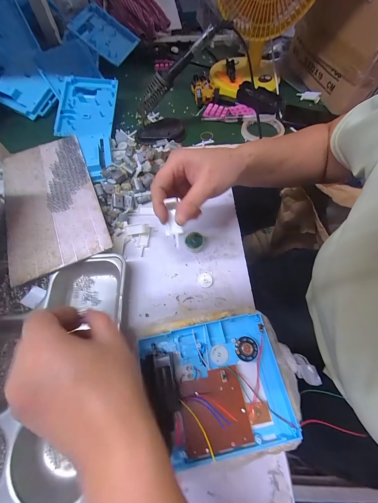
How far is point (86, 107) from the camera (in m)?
0.457
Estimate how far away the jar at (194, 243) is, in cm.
34.8
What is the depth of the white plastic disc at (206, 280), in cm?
32.7
